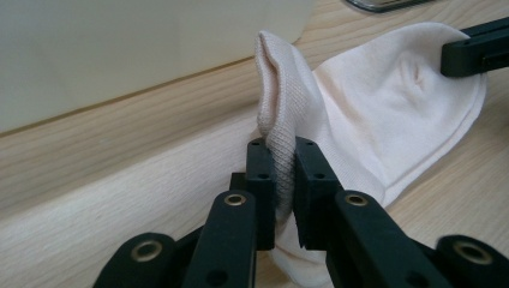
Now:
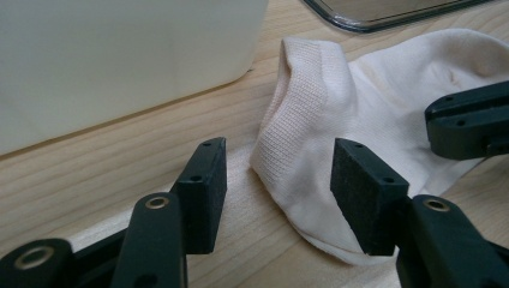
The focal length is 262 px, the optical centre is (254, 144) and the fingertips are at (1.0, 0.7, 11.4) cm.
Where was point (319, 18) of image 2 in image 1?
[342, 1]
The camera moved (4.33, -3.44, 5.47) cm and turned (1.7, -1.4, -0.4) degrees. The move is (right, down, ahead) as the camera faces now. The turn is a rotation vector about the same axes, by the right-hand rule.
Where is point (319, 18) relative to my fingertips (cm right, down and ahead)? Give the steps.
In image 1: (342, 1)
Lens distortion: small
Corrected for the turn = (342, 1) rotated by (-1.7, 1.4, 0.4) degrees = (349, 10)
Parallax in x = 349 - 319 = 30 px
Pixels from centre = 349 - 254 = 95 px
Depth = (focal length · move right - pixels from centre · move ahead) / parallax = (262 · 4.33 - 95 · 5.47) / 30 = (1134.46 - 519.65) / 30 = 614.81 / 30 = 20.5 cm
Right of the camera ≈ 5.2 cm
Down from the camera ≈ -10.0 cm
From the fingertips = (right, down, depth) - fingertips = (5.2, -10.0, 20.5) - (1.0, 0.7, 11.4) = (4.2, -10.7, 9.1) cm
Between the fingers? no
